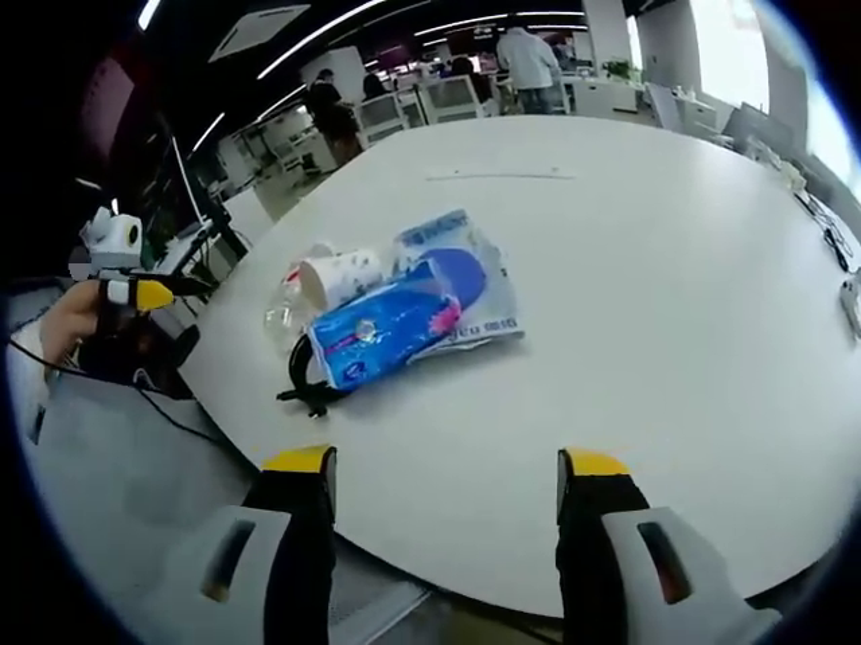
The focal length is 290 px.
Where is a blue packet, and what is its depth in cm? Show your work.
Position in the image: (366, 339)
Opposite edges: (319, 363), (451, 293)
Size in pixels = √((451 − 319)² + (363 − 293)²) = 149 px
Physical size ≈ 13.4 cm
Distance = focal length × physical size / size in pixels = 290 × 13.4 / 149 = 26.1 cm
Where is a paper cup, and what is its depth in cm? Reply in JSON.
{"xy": [332, 281], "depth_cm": 27.3}
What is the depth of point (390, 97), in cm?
200.3
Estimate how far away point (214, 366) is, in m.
0.359
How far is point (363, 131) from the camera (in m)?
2.248
